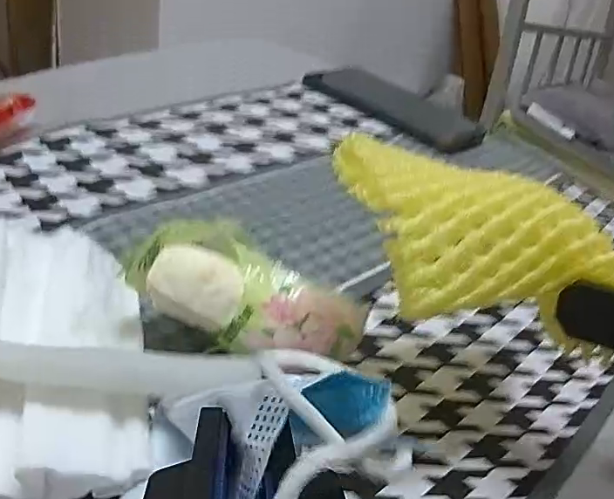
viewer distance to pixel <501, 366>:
226mm
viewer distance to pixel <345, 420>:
105mm
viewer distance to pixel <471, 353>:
229mm
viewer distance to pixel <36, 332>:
171mm
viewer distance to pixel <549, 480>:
177mm
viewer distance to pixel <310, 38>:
1643mm
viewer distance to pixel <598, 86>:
1747mm
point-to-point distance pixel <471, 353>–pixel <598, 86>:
1953mm
